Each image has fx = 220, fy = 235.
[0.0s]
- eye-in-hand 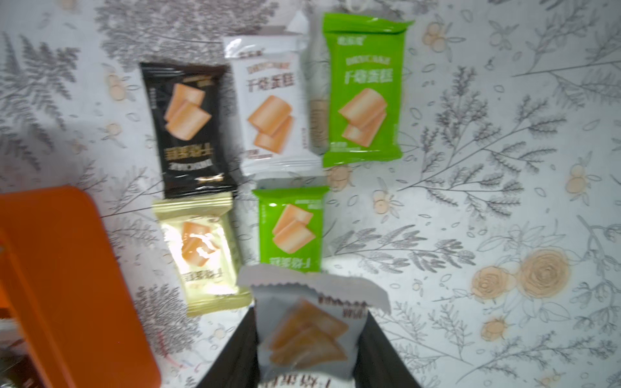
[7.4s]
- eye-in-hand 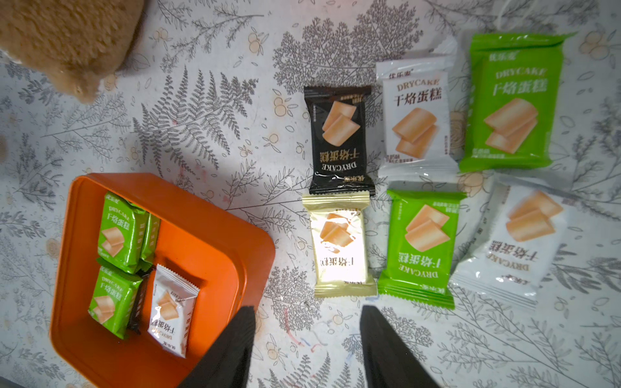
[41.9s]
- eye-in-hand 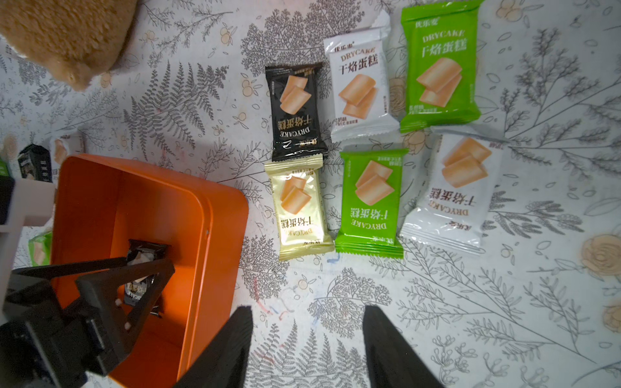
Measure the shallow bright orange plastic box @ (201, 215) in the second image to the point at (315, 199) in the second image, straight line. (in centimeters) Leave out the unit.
10

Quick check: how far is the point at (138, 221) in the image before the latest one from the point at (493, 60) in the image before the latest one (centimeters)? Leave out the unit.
32

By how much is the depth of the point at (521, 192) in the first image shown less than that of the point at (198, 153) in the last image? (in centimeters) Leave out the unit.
8

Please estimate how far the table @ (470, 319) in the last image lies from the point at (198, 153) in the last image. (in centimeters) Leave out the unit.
29

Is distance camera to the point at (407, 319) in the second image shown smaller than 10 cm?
No.

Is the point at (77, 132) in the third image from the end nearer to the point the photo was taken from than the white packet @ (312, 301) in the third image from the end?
No.

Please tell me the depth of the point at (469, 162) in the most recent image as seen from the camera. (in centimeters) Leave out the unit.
15

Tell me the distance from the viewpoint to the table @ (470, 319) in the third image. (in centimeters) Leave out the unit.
17

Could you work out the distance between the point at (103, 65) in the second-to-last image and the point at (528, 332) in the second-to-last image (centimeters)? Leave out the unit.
42

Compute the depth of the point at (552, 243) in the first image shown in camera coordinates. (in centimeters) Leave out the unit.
16

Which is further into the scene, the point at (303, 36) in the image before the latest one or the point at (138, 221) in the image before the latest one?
point at (138, 221) in the image before the latest one

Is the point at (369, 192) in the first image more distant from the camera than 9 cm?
Yes.

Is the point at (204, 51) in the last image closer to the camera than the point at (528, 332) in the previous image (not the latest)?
No.

